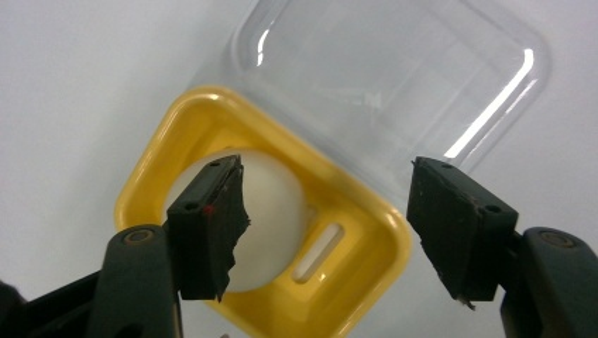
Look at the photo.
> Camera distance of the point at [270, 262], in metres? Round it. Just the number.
0.13
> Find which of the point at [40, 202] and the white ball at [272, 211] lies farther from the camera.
point at [40, 202]
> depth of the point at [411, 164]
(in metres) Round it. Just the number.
0.16
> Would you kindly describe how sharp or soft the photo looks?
The photo looks somewhat soft and slightly blurry rather than crisp.
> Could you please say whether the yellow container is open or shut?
It is open.
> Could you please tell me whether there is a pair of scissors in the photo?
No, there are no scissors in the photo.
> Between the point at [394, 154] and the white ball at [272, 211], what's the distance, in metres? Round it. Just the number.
0.08
